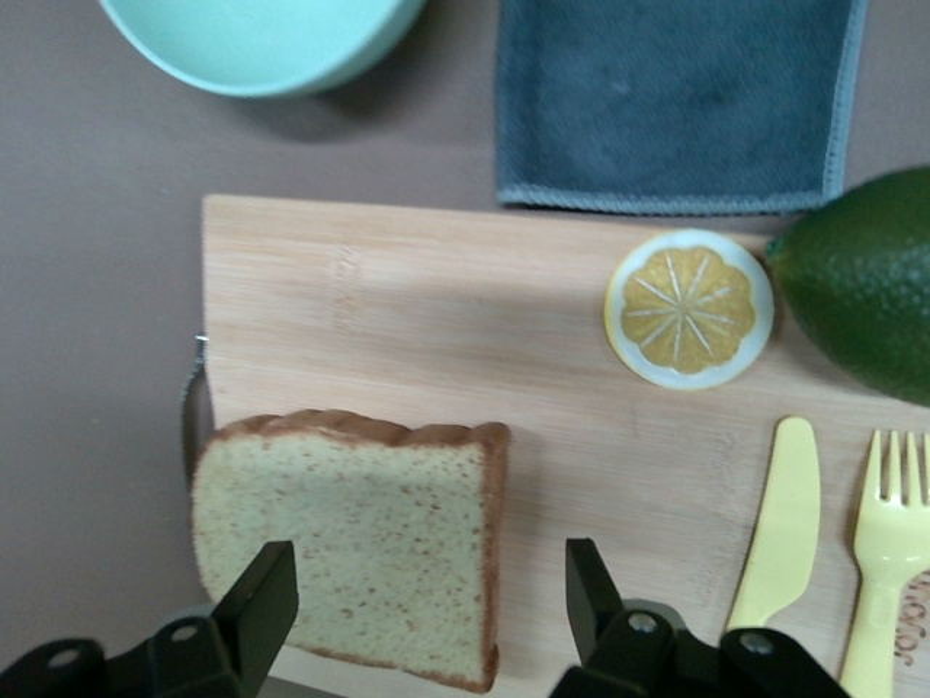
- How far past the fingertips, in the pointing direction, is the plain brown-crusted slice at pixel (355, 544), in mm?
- 74 millimetres
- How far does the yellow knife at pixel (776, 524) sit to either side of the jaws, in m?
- 0.128 metres to the right
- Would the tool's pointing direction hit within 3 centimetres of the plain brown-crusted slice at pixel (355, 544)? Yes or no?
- no
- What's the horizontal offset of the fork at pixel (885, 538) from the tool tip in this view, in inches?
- 6.3 inches to the right
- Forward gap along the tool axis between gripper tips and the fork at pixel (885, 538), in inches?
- 1.3 inches
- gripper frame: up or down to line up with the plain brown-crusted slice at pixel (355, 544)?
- down
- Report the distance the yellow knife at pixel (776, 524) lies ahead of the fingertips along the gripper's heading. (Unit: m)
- 0.046 metres
